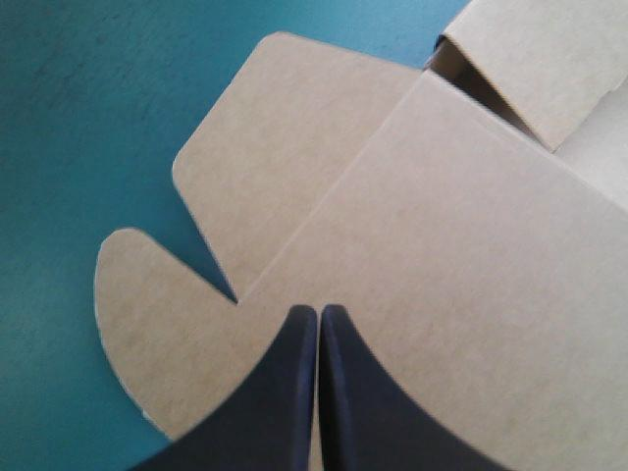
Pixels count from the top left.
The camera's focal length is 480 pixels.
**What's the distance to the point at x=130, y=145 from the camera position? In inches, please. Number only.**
15

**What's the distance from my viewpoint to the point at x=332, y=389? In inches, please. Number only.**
3

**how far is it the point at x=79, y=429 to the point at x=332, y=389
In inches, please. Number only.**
12

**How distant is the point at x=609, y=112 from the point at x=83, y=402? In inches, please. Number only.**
17

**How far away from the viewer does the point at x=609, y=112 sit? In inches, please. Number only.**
14

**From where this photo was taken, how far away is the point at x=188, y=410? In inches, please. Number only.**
12

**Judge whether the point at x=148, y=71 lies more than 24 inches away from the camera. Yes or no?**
No

